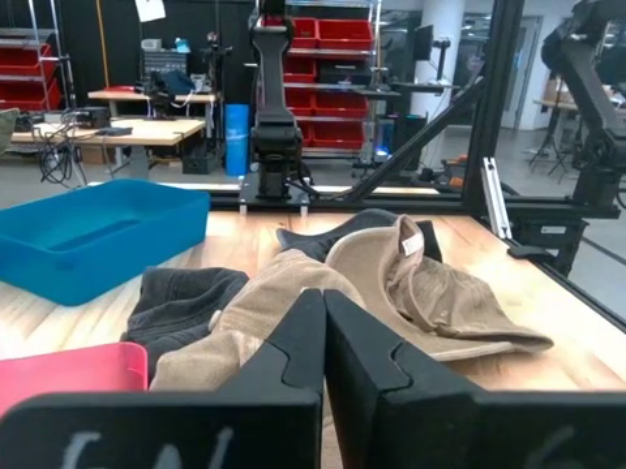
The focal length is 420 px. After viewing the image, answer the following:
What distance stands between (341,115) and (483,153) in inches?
153.25

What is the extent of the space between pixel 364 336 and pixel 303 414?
0.146 feet

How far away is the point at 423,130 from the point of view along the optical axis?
30.52 inches

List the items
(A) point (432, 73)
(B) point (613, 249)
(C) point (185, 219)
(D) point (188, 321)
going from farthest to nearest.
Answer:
(A) point (432, 73) → (B) point (613, 249) → (C) point (185, 219) → (D) point (188, 321)

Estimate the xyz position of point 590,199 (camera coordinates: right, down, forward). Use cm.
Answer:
(52.8, -6.6, 83.7)

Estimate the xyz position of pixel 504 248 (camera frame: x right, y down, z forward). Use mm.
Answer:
(292, 21, 666)

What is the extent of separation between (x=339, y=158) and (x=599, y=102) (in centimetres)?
388.5

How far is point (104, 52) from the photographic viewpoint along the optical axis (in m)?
4.136

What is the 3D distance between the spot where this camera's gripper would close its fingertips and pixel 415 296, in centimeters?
36.3

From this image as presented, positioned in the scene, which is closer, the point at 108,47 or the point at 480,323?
the point at 480,323

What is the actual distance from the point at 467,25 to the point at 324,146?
174.2cm

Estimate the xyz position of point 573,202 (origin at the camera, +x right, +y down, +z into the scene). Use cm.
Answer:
(50.7, -6.2, 85.4)

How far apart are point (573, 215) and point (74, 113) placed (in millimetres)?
2229

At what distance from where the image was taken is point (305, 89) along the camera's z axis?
4.451 metres

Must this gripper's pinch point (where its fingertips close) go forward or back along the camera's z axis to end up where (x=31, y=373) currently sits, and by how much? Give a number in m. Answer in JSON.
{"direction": "forward", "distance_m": 0.149}

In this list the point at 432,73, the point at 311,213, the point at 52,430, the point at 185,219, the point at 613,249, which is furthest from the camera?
the point at 432,73

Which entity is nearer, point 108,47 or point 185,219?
point 185,219

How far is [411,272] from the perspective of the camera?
43.5 centimetres

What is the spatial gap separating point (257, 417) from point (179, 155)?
2721 mm

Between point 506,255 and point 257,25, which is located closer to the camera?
point 506,255

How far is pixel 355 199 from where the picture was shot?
0.799 m

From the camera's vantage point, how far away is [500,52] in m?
0.701

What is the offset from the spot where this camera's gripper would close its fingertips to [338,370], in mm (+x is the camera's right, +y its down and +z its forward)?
(2, 7, -26)

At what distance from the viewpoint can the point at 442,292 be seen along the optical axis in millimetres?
464

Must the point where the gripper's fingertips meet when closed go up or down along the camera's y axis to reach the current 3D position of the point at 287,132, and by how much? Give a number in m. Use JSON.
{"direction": "up", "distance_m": 0.190}

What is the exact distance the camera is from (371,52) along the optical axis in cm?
385.3

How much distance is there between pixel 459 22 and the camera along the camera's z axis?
3730 mm
